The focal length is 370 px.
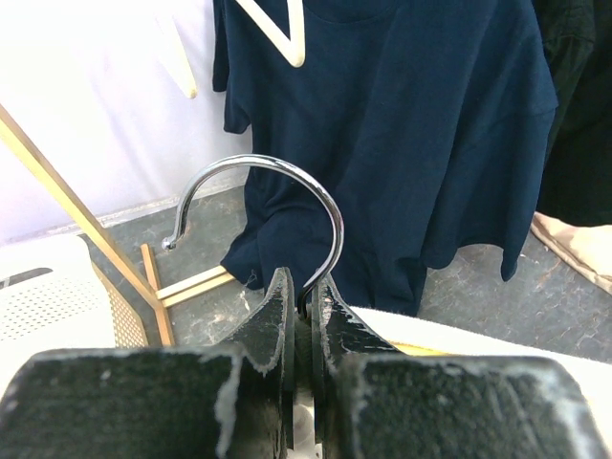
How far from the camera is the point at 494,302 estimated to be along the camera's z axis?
1.927 feet

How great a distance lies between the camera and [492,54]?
0.289m

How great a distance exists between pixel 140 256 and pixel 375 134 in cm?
50.8

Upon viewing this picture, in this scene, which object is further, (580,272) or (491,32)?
(580,272)

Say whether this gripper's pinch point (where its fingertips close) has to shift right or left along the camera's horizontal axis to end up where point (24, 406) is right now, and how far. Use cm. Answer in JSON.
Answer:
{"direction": "left", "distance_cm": 2.2}

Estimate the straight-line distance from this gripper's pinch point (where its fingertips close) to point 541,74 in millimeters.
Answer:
264

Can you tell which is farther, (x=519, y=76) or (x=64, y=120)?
(x=64, y=120)

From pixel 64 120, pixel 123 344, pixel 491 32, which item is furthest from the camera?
pixel 64 120

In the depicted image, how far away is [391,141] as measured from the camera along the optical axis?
0.407 metres

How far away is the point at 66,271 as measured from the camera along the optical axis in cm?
51.9

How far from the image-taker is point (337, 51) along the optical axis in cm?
39.5

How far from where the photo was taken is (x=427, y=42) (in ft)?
1.035

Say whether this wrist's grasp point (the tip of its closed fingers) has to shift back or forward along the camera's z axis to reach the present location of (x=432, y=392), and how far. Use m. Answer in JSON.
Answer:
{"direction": "back", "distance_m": 0.118}

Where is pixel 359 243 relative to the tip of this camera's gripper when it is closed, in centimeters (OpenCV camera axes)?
(7.5, 0.3, 42.4)

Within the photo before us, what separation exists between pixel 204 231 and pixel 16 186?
0.336 metres

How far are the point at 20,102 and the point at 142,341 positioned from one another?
40.5 cm

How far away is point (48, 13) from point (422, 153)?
0.520 meters

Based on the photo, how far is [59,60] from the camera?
1.746 feet

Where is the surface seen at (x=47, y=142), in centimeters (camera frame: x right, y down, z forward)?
(-43.9, -14.4, 61.2)

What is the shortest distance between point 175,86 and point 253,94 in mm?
177

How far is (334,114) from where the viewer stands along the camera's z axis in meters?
0.459

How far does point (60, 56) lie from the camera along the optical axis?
1.738 feet

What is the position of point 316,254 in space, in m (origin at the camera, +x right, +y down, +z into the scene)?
(0.007, 0.042, 0.599)

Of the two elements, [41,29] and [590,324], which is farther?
[590,324]

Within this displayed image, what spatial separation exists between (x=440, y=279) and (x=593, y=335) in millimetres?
227

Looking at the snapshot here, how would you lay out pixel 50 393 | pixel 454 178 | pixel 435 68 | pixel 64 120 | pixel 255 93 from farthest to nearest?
pixel 64 120 → pixel 255 93 → pixel 454 178 → pixel 435 68 → pixel 50 393

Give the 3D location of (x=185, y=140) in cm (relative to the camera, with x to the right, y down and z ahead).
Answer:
(-23.3, -16.4, 68.8)
